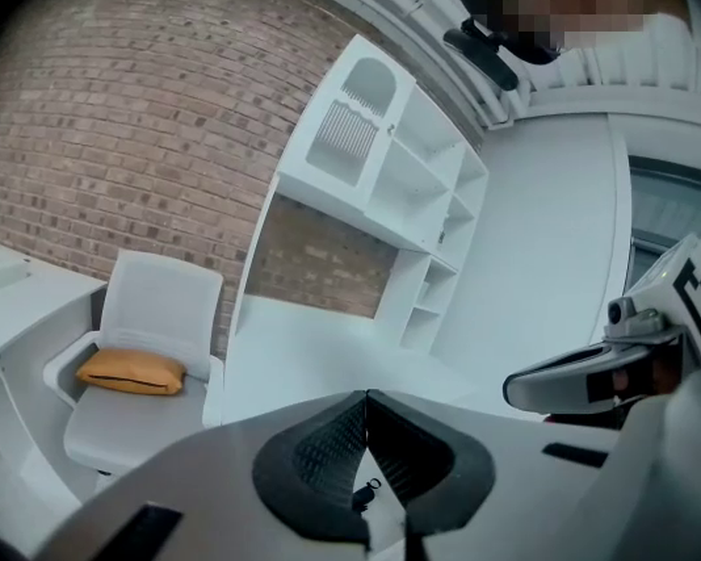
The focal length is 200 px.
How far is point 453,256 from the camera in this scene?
3.353 feet

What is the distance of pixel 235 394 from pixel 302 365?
0.214m

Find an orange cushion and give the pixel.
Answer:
(129, 373)

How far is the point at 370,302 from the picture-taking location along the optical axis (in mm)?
1148

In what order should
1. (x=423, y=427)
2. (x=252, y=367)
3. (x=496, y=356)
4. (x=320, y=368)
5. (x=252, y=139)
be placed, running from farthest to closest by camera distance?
(x=496, y=356) > (x=252, y=139) > (x=320, y=368) > (x=252, y=367) > (x=423, y=427)

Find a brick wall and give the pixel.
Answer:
(89, 121)

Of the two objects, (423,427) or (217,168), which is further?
(217,168)

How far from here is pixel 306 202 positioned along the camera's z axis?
764mm

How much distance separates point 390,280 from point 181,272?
0.943m

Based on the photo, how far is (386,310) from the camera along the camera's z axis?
3.306 ft

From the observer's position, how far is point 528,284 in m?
0.923

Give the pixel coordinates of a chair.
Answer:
[143,306]

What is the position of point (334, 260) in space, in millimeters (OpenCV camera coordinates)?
(-81, -97, 978)

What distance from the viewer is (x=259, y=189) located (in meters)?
0.751

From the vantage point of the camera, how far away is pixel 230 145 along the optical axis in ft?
2.142

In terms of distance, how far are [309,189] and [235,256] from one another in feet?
1.388

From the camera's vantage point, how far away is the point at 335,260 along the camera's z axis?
98.2cm

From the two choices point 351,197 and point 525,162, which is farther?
point 525,162

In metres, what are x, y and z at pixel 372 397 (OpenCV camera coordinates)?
(0.010, 0.058, 0.089)

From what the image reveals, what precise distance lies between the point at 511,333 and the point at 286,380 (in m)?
1.206
